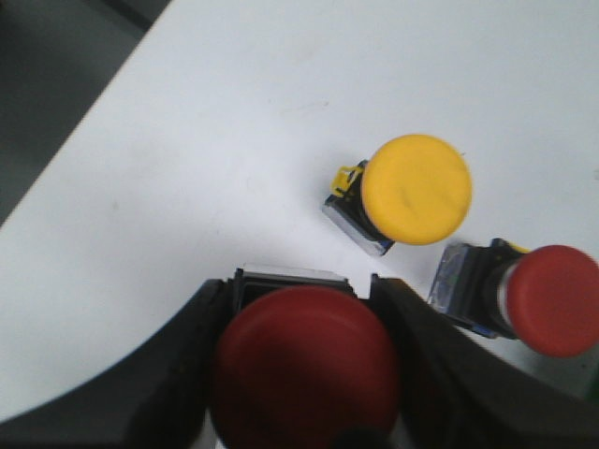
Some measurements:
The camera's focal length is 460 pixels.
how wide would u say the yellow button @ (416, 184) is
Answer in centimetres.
3.7 centimetres
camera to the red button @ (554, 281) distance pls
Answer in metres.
0.155 metres
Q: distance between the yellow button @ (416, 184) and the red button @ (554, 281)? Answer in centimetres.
5.6 centimetres
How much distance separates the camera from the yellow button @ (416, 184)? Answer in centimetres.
15.3 centimetres
